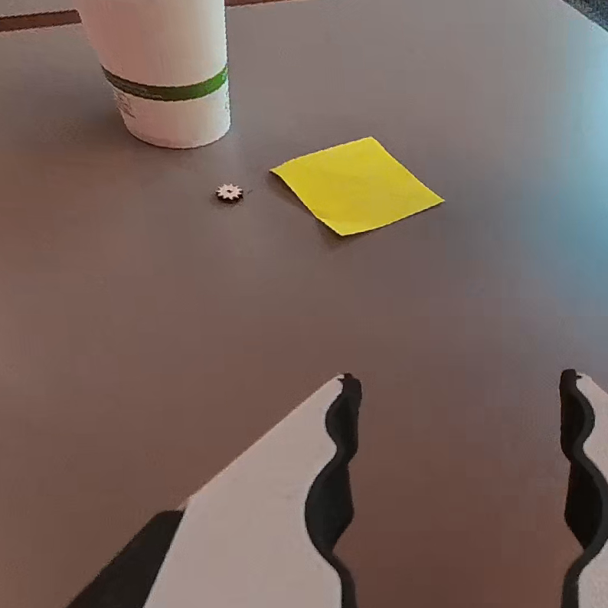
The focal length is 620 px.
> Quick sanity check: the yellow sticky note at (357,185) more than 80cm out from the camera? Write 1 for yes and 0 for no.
0
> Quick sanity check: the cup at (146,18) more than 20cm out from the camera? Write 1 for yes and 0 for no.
1
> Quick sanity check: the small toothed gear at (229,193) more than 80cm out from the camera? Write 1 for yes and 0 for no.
0
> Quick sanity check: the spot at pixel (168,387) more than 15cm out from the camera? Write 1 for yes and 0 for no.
1
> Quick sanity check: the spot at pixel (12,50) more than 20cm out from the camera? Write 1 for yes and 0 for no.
1
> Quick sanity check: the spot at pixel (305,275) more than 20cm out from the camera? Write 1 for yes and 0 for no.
1
